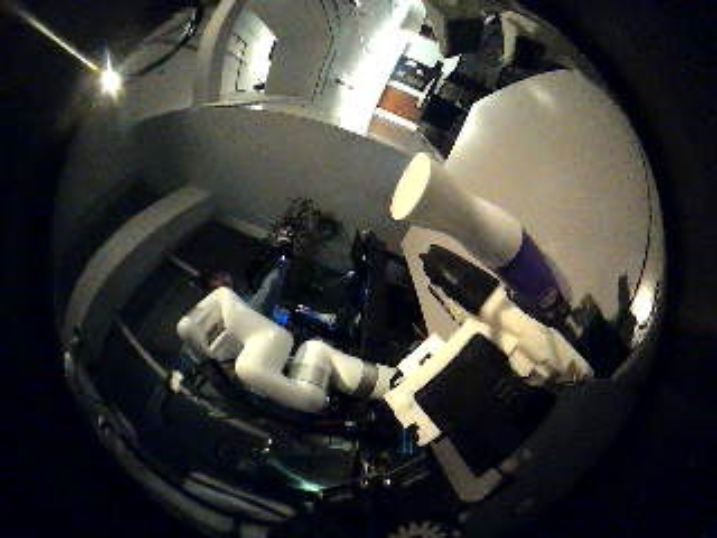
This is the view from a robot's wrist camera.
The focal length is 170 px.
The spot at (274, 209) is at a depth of 226.0 centimetres.
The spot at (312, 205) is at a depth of 211.4 centimetres.
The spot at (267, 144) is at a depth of 164.6 centimetres.
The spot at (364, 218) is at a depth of 212.5 centimetres.
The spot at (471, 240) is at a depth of 10.7 centimetres.
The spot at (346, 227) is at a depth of 226.2 centimetres.
